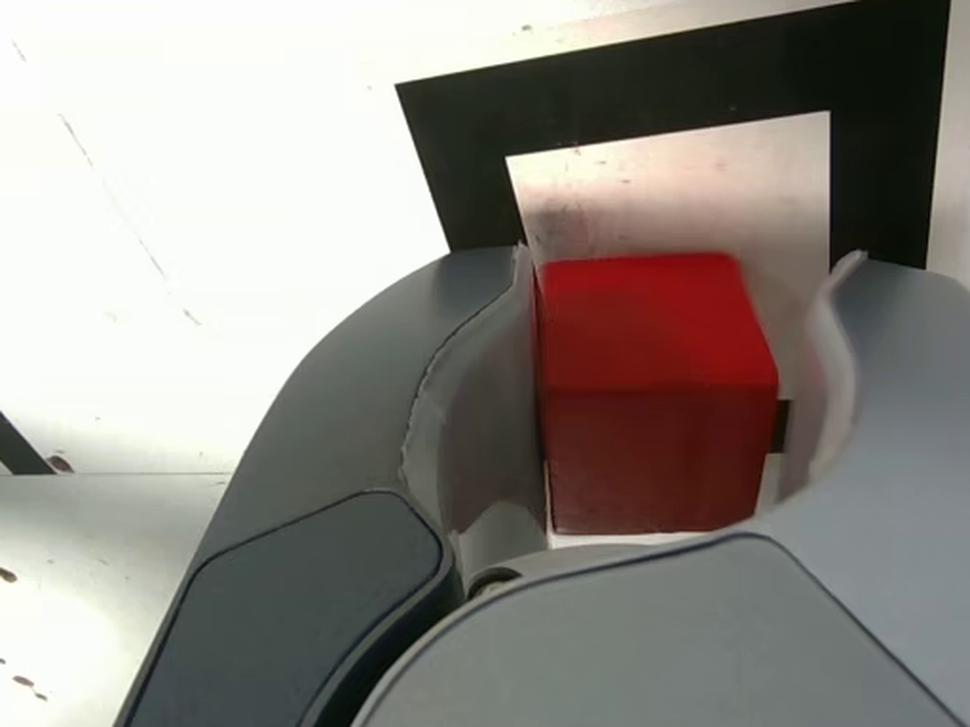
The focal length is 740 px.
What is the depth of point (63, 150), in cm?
17.0
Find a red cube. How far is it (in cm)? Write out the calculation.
Position in the image: (655, 359)
Edges: (541, 398), (777, 389)
Span in pixels = √((777 - 541)² + (398 - 389)²) = 236 px
Physical span ≈ 3.9 cm
Distance from the camera = focal length · physical span / span in pixels = 740 · 3.9 / 236 = 12.2 cm
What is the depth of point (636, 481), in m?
0.134
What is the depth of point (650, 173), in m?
0.147
